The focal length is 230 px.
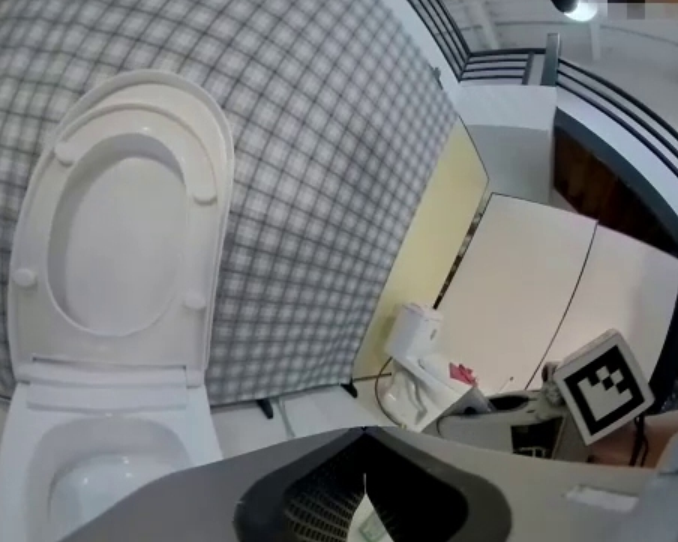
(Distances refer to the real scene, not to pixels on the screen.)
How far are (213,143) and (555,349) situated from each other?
6.215ft

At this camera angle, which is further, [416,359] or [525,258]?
[525,258]

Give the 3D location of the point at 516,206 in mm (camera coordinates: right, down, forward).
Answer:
(1377, -558, 1487)

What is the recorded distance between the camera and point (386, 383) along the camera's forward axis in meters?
1.353

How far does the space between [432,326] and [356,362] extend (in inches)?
19.23

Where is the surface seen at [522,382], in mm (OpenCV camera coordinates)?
(1217, 702, 1106)

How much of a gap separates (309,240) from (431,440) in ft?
2.549

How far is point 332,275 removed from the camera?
0.942 m

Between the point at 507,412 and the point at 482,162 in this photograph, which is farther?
the point at 482,162

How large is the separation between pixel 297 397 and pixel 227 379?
0.447 meters

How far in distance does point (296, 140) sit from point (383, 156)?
393 millimetres

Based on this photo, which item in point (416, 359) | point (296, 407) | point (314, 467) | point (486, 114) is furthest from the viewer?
point (486, 114)

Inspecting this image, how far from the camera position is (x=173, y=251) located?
1.276 ft

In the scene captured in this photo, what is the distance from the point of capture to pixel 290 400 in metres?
1.025

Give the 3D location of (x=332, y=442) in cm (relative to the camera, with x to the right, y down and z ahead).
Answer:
(-0.4, 7.5, 8.2)

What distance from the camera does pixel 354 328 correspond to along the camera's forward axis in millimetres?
1155

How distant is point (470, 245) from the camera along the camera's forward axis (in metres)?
1.649

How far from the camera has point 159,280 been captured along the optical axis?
1.238ft

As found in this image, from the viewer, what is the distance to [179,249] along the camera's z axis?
1.292 feet

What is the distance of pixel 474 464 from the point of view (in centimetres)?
5.4

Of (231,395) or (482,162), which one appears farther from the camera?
(482,162)

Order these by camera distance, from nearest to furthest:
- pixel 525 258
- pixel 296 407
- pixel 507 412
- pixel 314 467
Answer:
pixel 314 467
pixel 507 412
pixel 296 407
pixel 525 258

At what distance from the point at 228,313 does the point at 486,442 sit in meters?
0.749
